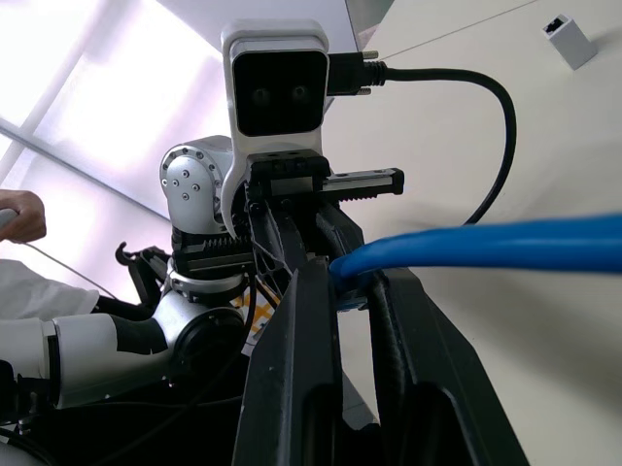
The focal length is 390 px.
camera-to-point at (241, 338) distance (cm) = 32.4
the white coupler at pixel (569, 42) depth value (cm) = 26.6
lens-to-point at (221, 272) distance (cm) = 29.9
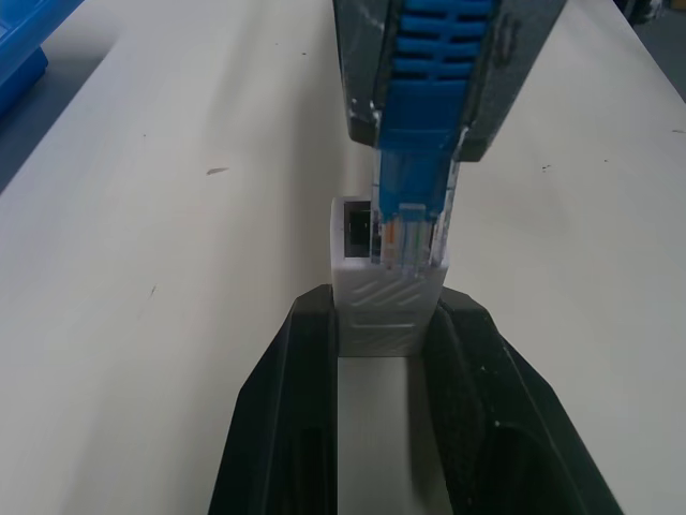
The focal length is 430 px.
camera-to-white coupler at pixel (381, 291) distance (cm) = 7.5
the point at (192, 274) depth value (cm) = 10.8
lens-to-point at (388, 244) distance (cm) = 6.7
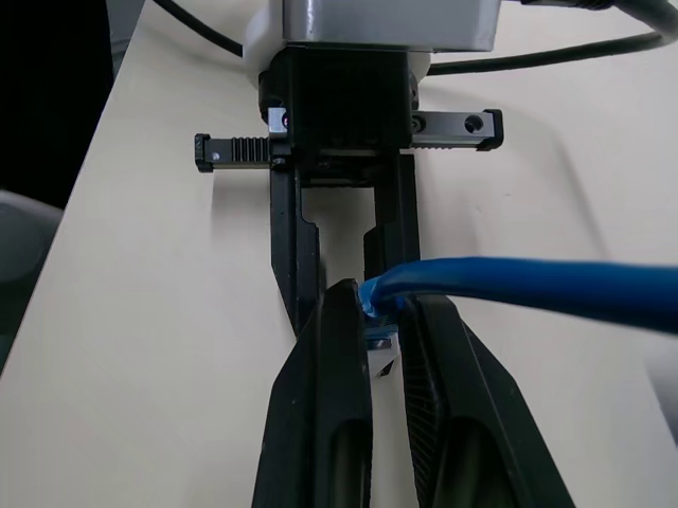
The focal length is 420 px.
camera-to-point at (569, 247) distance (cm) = 17.7
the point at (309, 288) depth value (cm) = 12.8
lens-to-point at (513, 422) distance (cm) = 6.0
